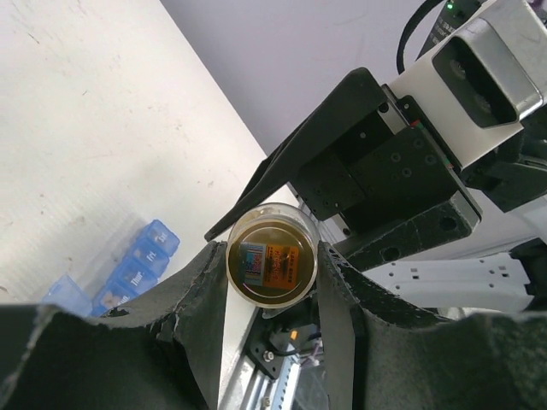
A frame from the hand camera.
Please report the distance between the lens and the surface at 26,370. 3.1 centimeters.
Who's farther from the camera here, the surface at 81,216 or the surface at 291,375? The surface at 291,375.
distance the surface at 26,370 and the surface at 499,218 75.9 centimeters.
camera to the surface at 46,202 distance pls 30.0 centimeters.
Please give distance of the surface at 46,202 from the surface at 320,176. 25.0 centimeters.
Estimate the real-world distance between the surface at 81,216 and the surface at 291,375. 35.8 centimeters.
How far away does the surface at 197,251 sit from the point where this was shot? 42.6 centimeters.
